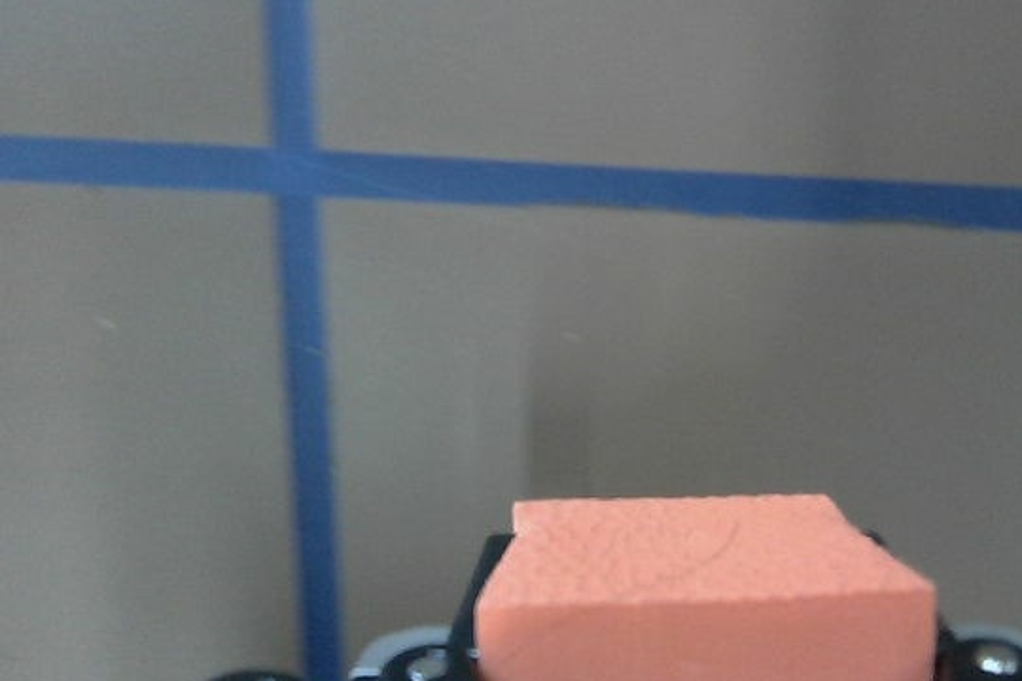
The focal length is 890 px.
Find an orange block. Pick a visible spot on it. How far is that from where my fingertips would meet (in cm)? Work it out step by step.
Where the fingertips would meet: pixel (684, 584), depth ~ 15.9 cm
Orange block: pixel (701, 661), depth ~ 11.6 cm
Ahead = object depth - fingertip depth = 11.6 - 15.9 = -4.3 cm
Right of the fingertips ~ -0.1 cm
Down from the fingertips ~ 0.0 cm
Straight-line distance = sqrt(ahead**2 + right**2 + down**2) = sqrt((-4.3)**2 + (-0.1)**2 + 0.0**2) = 4.3 cm
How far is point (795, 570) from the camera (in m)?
0.126
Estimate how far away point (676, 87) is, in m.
0.199
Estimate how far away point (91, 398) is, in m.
0.200
